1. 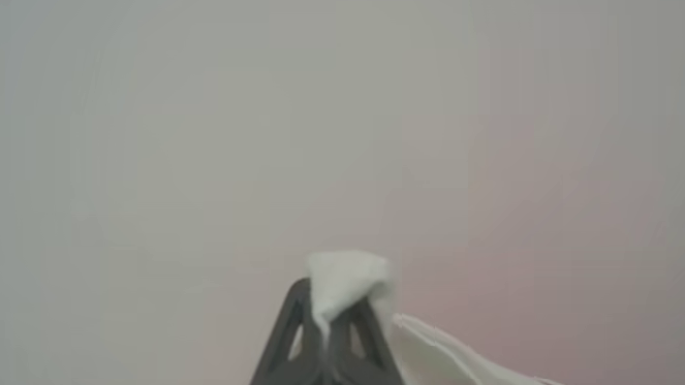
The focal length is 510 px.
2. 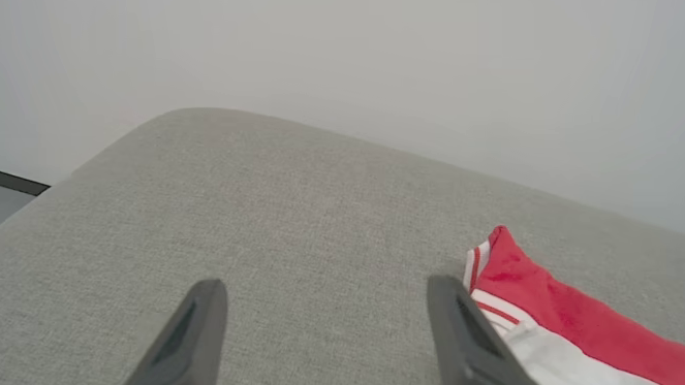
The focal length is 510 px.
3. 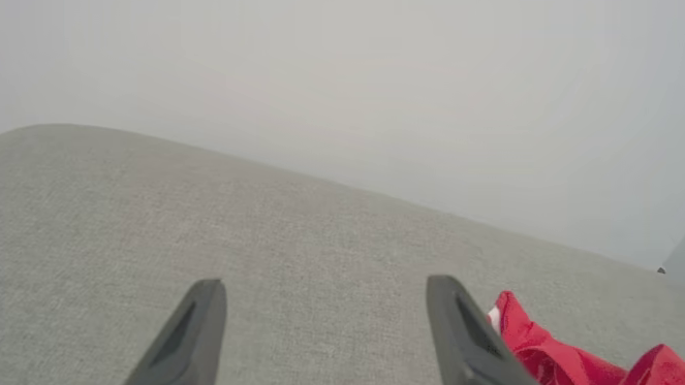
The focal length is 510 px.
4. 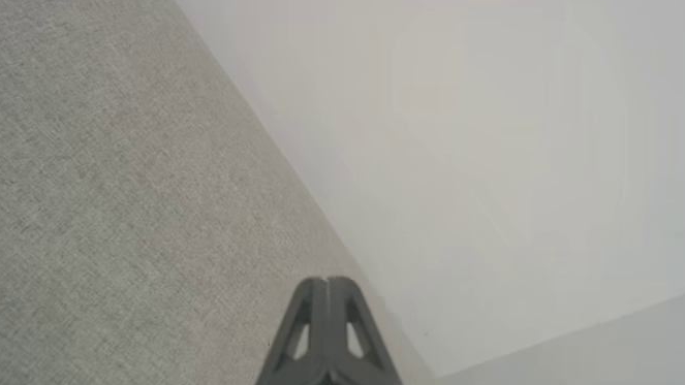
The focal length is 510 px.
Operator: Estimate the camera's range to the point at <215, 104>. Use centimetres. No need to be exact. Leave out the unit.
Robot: 39
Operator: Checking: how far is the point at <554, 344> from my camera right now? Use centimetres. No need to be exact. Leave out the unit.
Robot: 77
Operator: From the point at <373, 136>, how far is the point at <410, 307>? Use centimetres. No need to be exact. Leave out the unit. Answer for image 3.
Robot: 41
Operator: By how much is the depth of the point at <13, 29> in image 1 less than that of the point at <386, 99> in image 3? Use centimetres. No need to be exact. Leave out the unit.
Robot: 47
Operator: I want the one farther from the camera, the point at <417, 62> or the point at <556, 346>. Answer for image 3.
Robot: point at <417, 62>
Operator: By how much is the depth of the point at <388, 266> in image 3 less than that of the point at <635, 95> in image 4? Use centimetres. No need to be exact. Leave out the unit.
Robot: 22
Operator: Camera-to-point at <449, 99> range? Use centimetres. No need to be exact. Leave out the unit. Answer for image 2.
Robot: 73
